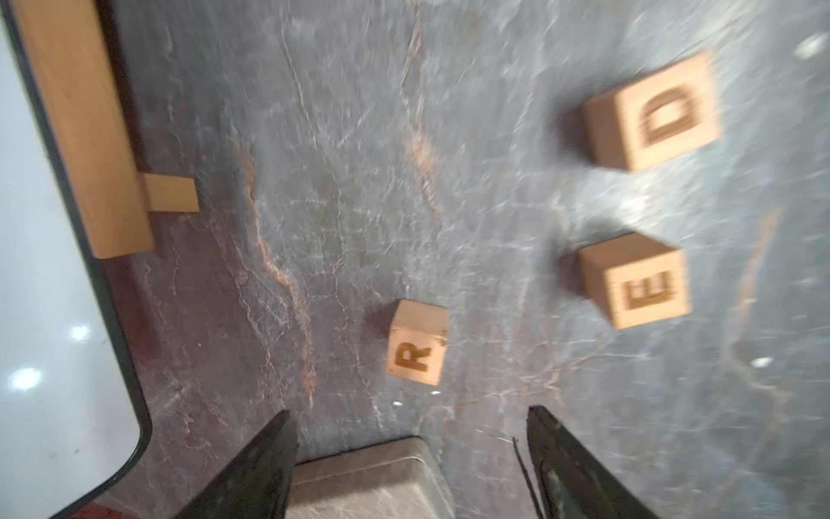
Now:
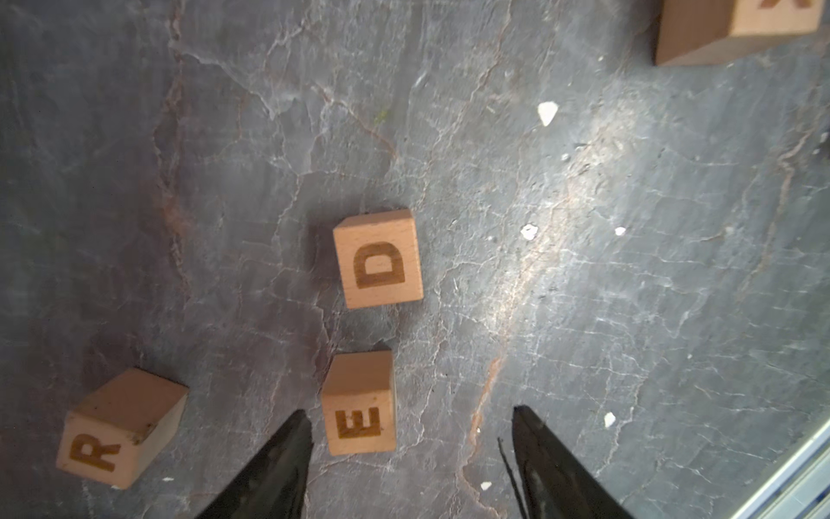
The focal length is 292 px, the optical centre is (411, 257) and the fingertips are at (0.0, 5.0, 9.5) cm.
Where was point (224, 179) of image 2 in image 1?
[463, 107]
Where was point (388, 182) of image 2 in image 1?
[625, 51]
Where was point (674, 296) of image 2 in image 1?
out of view
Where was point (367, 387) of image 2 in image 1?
[652, 253]
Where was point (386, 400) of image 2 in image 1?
[677, 261]
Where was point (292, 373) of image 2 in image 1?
[537, 277]
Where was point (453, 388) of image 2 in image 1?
[714, 258]
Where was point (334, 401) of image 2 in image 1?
[620, 272]
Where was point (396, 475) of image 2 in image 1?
[651, 363]
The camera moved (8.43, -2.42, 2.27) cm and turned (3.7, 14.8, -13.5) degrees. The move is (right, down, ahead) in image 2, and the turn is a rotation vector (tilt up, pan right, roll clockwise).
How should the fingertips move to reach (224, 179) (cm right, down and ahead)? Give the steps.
Same point in image 1: (463, 107)
Lens distortion: small
With the camera's turn undone = (463, 107) rotated by (-3.7, -14.8, 13.5) degrees = (417, 140)
Disparity in x = 417 - 224 = 193 px
Pixels from centre = 417 - 411 = 6 px
Depth = (focal length * move right - pixels from centre * move ahead) / disparity = (292 * 8.43 - 6 * 2.27) / 193 = (2461.56 - 13.62) / 193 = 2447.94 / 193 = 12.7 cm
Right of the camera: about -8.2 cm
Down from the camera: about -3.2 cm
Offset = (right, down, depth) - fingertips = (-8.2, -3.2, 12.7) - (0.0, 5.0, 9.5) = (-8.2, -8.2, 3.2) cm
If I closed now, would that point be between the fingertips? no
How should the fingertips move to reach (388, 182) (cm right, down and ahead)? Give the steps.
Same point in image 1: (625, 51)
Lens distortion: small
With the camera's turn undone = (625, 51) rotated by (-3.7, -14.8, 13.5) degrees = (552, 142)
Disparity in x = 552 - 388 = 164 px
Pixels from centre = 552 - 411 = 141 px
Depth = (focal length * move right - pixels from centre * move ahead) / disparity = (292 * 8.43 - 141 * 2.27) / 164 = (2461.56 - 320.07) / 164 = 2141.49 / 164 = 13.1 cm
Right of the camera: about -1.0 cm
Down from the camera: about -3.1 cm
Offset = (right, down, depth) - fingertips = (-1.0, -3.1, 13.1) - (0.0, 5.0, 9.5) = (-1.0, -8.1, 3.6) cm
If I closed now, would that point be between the fingertips? no
